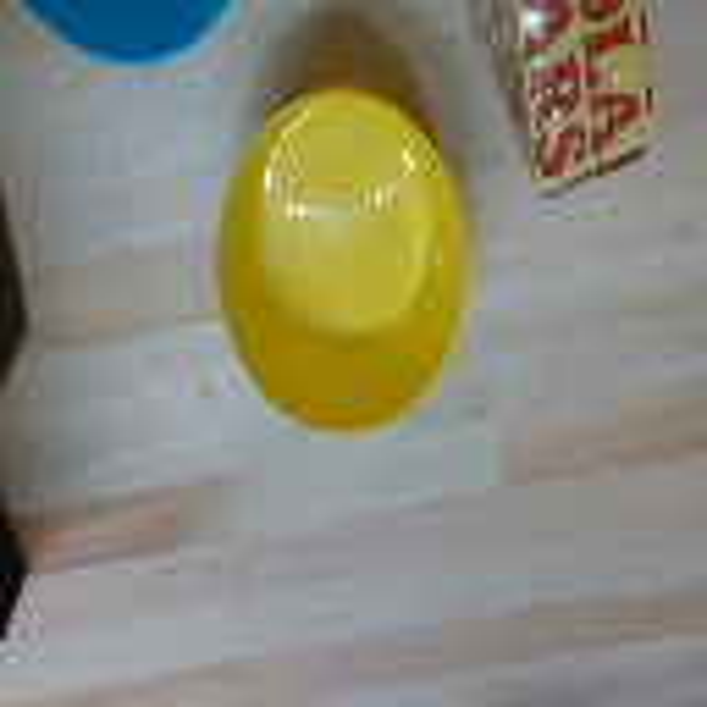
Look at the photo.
distance camera pixel <317, 301>
Answer in centimetres.
Answer:
Estimated at 33.2 cm.
So how far is pixel <19, 577> from pixel <660, 229>, in centimetres?
Answer:
Roughly 36.0 cm in a straight line.
Please report the distance between the lens and pixel <256, 24>. Answer in centimetres.
Answer:
It's about 29.9 cm away.
How far into the scene is pixel <660, 229>, counting from the camera, in centimetres?
Answer:
Estimated at 32.9 cm.
From where the camera sits, does pixel <466, 196> lie nearer than pixel <19, 577>? True or false?
Answer:
true
